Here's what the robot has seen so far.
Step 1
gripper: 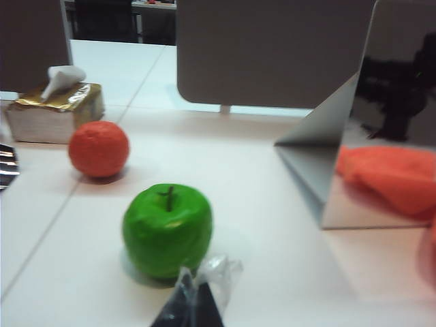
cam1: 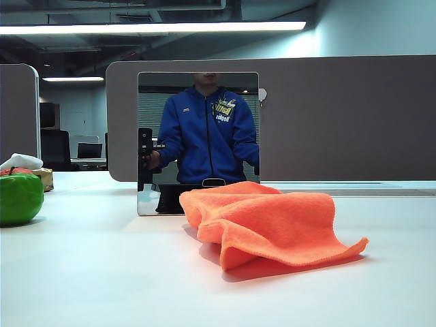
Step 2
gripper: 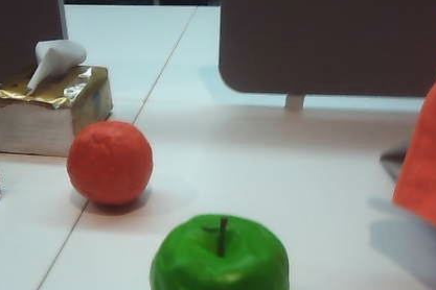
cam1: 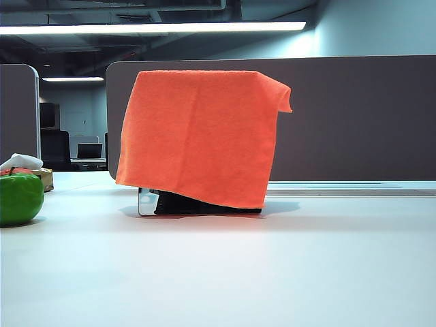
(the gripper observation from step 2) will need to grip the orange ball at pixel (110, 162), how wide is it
about 0.071 m
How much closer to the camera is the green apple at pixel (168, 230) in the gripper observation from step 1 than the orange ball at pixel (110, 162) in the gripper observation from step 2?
0.138 m
